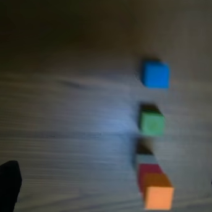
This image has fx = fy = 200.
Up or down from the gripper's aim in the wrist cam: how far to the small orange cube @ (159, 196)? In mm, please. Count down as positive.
100
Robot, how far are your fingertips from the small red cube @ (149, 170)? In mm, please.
144
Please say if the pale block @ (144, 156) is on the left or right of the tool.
right
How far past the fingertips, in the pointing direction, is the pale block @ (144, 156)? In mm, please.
137
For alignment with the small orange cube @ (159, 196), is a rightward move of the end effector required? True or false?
true
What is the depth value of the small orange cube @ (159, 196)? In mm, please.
200
